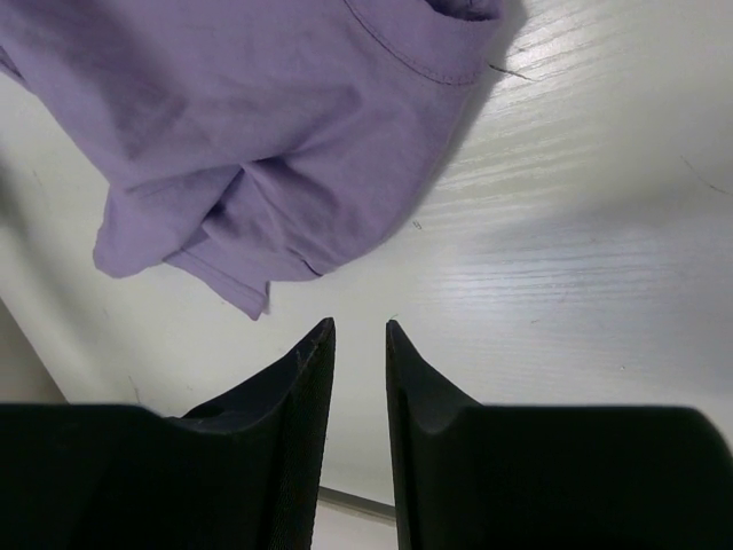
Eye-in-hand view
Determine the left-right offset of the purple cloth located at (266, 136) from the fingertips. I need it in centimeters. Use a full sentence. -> The off-center distance of the purple cloth located at (266, 136) from the gripper centerline is 4.5 cm to the left.
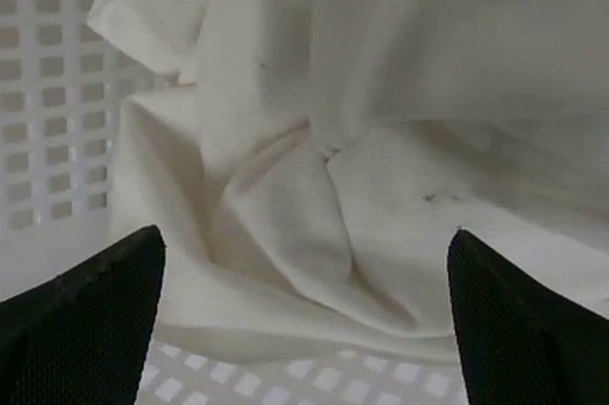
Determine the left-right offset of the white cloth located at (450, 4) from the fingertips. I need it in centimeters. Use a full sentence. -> The off-center distance of the white cloth located at (450, 4) from the gripper centerline is 3.2 cm to the right.
